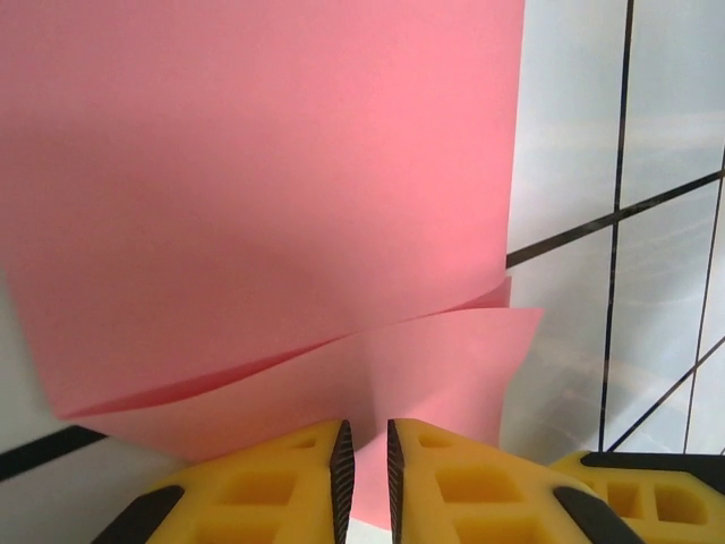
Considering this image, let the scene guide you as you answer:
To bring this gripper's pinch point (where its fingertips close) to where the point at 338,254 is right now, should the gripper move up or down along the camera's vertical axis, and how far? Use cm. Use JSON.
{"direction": "up", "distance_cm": 3.8}

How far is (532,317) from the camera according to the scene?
13.0cm

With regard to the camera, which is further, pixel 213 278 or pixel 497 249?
pixel 497 249

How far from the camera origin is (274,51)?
0.232ft

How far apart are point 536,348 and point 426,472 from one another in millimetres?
80

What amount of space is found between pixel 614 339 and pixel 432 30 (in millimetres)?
134

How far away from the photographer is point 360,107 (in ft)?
0.269

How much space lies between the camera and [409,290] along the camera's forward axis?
0.322ft

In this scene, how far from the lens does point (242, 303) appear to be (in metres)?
0.076

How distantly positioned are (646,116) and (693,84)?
1.53 inches

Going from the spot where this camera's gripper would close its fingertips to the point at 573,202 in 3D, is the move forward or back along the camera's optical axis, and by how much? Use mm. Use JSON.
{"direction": "forward", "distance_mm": 38}

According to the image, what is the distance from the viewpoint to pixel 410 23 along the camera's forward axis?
85 millimetres

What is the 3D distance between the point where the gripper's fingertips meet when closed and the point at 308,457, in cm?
2.4

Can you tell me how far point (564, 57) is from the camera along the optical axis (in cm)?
11.6

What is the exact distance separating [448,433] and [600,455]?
7.8 cm

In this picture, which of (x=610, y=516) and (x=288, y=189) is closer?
(x=610, y=516)

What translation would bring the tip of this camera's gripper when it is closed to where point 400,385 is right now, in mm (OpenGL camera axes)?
(8, 9, -8)

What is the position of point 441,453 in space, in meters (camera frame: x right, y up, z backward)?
(0.013, -0.029, -0.073)

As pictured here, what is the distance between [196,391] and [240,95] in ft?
0.157

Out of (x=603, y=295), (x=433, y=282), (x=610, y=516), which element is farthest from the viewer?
(x=603, y=295)

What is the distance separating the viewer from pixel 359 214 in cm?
8.6

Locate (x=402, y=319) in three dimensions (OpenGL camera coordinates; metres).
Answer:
(0.009, -0.010, -0.098)

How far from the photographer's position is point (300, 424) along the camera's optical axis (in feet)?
0.284

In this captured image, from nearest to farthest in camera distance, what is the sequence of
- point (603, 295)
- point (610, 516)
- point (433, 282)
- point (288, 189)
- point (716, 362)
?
1. point (610, 516)
2. point (288, 189)
3. point (433, 282)
4. point (603, 295)
5. point (716, 362)

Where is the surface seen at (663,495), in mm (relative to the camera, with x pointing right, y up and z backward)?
(79, -58, -116)

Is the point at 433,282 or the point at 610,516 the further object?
the point at 433,282
